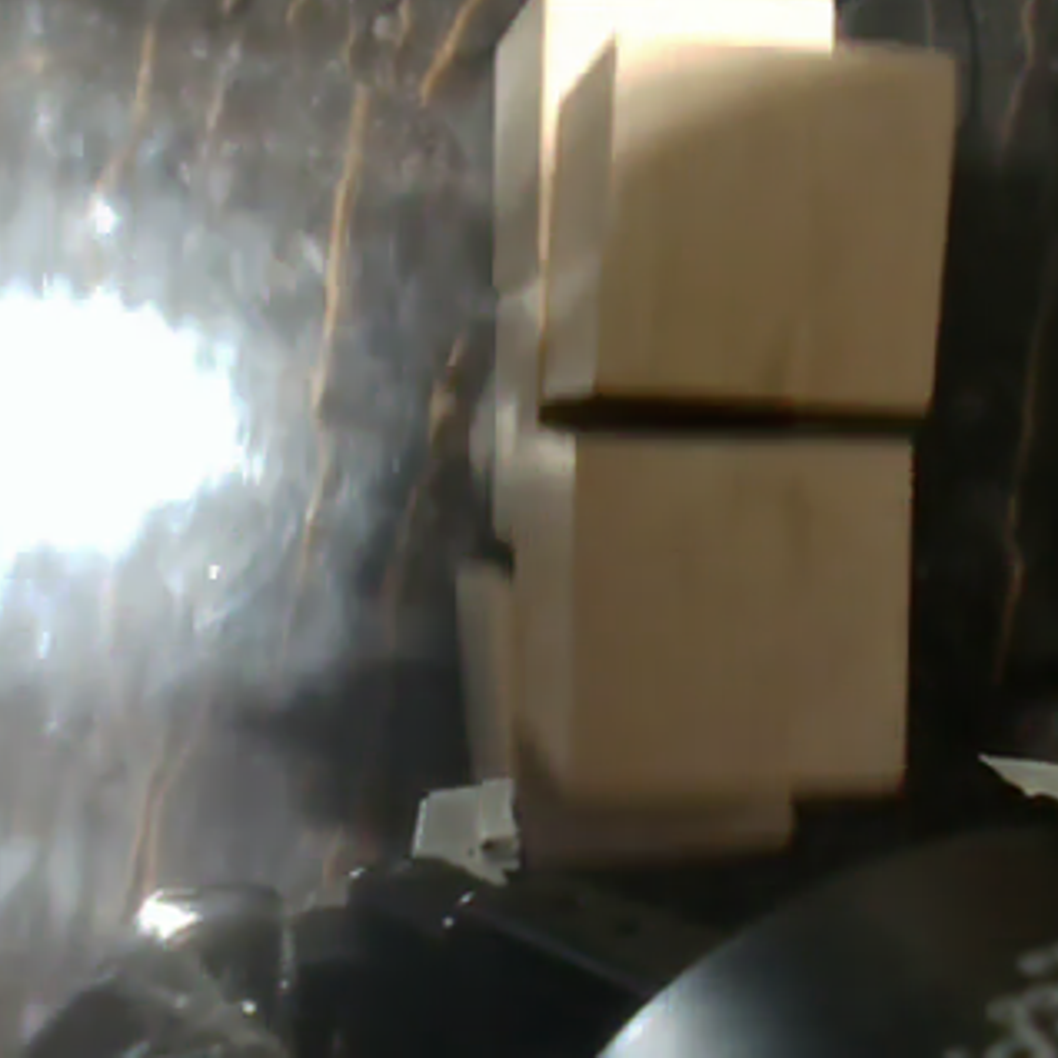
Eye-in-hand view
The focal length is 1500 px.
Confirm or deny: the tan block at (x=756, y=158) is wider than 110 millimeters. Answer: No
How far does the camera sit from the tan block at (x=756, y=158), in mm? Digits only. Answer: 205
